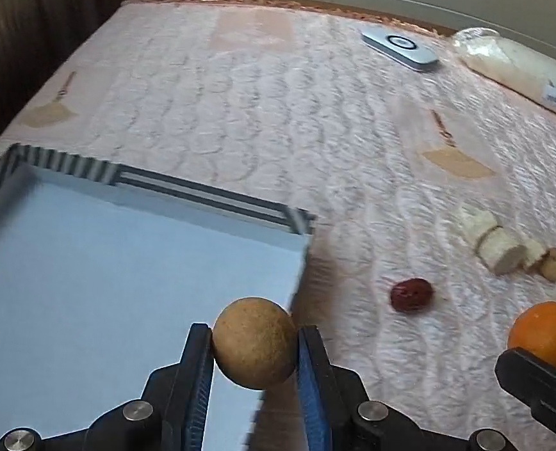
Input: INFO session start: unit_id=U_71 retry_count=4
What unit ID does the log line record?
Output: The unit ID is U_71
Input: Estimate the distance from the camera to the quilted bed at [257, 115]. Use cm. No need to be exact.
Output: The picture puts the quilted bed at [257, 115] at a depth of 34 centimeters.
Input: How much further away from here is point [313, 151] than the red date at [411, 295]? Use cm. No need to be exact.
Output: Subtracting the depth of the red date at [411, 295] from that of point [313, 151] gives 9 centimeters.
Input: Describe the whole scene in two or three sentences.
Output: A gripper with dark fingers holds a round, tan-orange object over the edge of a pale tray with a striped rim. The tray rests on a pale pinkish quilted surface, with a small dark red oval item, some beige pieces and part of an orange round object to the right. A small white and grey device lies near the far edge.
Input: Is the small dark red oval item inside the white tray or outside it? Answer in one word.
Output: Outside
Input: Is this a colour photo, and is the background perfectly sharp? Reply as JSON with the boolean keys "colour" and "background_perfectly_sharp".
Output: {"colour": true, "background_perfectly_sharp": false}
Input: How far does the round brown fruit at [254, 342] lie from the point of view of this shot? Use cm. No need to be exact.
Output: The round brown fruit at [254, 342] is at a depth of 11 centimeters.
